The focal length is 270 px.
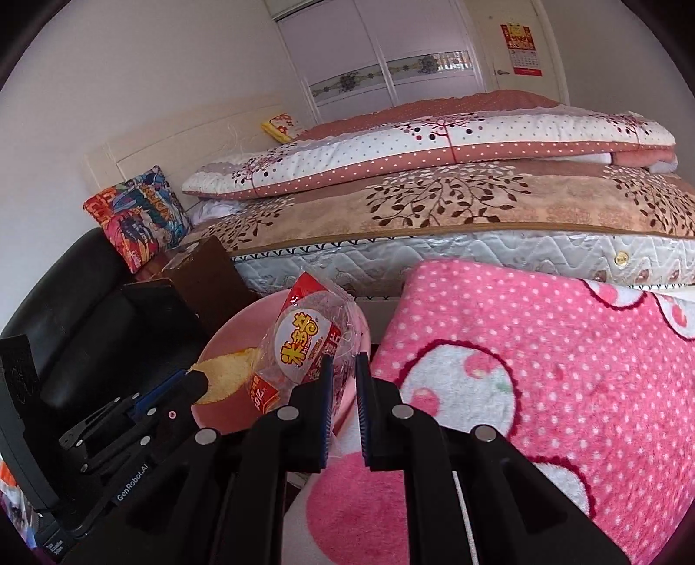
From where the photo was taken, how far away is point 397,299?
0.623 meters

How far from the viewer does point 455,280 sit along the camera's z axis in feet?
0.977

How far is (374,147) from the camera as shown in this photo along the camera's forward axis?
0.638 meters

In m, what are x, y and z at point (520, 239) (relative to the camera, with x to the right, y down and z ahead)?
(0.340, -0.108, 0.432)

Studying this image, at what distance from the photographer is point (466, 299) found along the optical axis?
27.6 centimetres

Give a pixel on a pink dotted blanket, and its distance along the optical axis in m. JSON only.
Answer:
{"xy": [543, 370], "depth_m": 0.190}

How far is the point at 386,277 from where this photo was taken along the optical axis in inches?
23.54

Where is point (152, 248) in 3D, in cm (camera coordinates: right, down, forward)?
(-69.3, -17.0, 77.3)

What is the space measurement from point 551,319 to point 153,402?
0.352m

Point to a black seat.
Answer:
(78, 330)

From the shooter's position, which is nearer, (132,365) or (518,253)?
(518,253)

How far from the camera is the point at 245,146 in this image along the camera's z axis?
1405 mm

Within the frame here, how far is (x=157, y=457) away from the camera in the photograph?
89 millimetres

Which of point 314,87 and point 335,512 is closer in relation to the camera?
point 335,512

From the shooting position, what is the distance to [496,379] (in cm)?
20.4

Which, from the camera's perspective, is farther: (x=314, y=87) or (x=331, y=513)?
(x=314, y=87)

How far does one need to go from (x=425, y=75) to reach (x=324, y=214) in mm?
2332

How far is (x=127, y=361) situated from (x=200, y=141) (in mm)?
1151

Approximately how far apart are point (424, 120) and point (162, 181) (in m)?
1.018
